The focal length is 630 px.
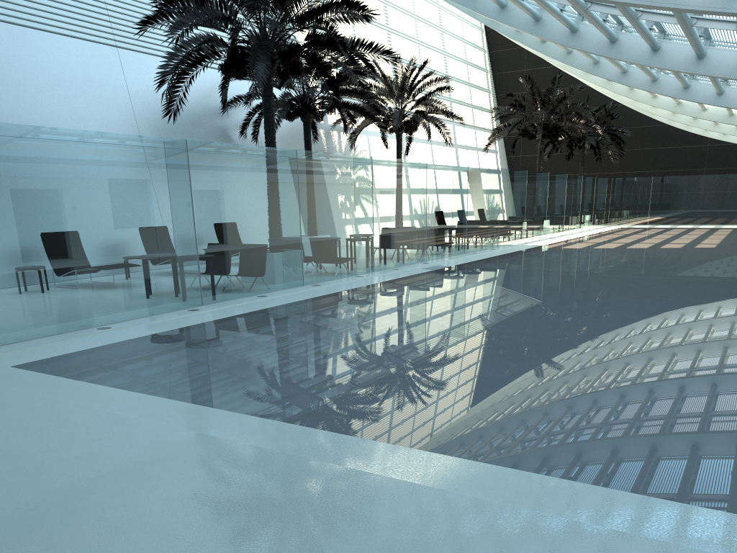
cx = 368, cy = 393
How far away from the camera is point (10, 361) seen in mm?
7233

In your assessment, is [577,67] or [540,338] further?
[577,67]

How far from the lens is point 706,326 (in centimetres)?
838

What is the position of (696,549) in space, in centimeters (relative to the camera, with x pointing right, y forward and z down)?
(158, 303, 76)

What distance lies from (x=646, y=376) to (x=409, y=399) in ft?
7.94

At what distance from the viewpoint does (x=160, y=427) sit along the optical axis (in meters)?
4.87

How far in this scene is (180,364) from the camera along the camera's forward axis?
22.9ft

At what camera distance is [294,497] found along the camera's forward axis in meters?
3.67

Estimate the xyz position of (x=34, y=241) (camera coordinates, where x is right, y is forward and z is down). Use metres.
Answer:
(-4.31, 8.10, -1.96)

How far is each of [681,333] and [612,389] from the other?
2.92m

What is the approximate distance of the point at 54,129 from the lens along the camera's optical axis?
8.12 m

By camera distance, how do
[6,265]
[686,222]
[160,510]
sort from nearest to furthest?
[160,510] < [6,265] < [686,222]

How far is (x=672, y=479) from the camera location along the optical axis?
3893 millimetres

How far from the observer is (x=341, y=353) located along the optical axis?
289 inches

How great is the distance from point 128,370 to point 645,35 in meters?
12.1

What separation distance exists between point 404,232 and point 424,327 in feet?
27.4

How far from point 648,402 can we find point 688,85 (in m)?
17.5

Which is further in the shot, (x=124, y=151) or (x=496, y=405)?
(x=124, y=151)

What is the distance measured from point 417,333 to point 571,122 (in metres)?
22.3

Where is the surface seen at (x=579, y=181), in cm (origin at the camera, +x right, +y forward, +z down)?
(1015, 3024, -1022)

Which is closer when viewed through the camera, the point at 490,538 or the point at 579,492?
the point at 490,538

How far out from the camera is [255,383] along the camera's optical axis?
618 centimetres

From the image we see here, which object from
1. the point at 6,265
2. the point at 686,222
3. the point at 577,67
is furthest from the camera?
the point at 686,222
